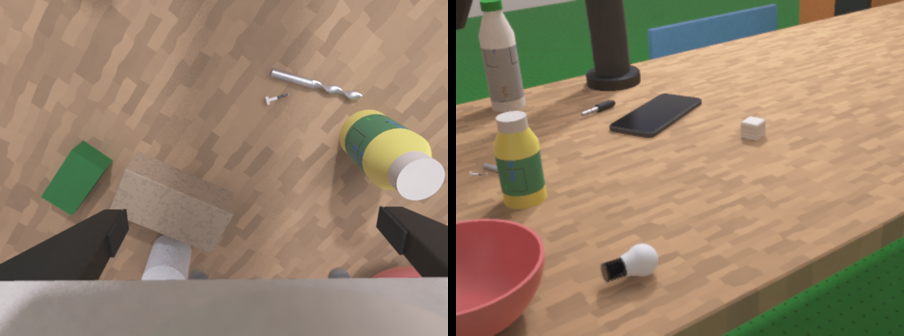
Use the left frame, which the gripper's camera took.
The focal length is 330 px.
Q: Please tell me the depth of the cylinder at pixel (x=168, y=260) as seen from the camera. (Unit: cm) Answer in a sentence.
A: Measured from the camera, the cylinder at pixel (x=168, y=260) is 30.8 cm away.
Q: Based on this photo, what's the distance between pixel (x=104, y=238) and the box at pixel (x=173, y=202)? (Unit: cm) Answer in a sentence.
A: The vector from pixel (x=104, y=238) to the box at pixel (x=173, y=202) has a length of 17.2 cm.
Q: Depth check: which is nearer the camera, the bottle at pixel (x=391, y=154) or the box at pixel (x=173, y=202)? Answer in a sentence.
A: In the depth comparison of the bottle at pixel (x=391, y=154) and the box at pixel (x=173, y=202), the closer one is the bottle.
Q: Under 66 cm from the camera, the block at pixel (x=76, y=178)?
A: yes
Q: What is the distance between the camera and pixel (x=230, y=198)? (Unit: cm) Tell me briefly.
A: In camera coordinates, pixel (x=230, y=198) has a depth of 31.0 cm.
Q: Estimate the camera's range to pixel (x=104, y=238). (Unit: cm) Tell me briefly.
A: Pixel (x=104, y=238) appears at a camera distance of 10.9 cm.
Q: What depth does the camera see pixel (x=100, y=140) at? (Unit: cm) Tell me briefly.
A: The depth of pixel (x=100, y=140) is 30.4 cm.
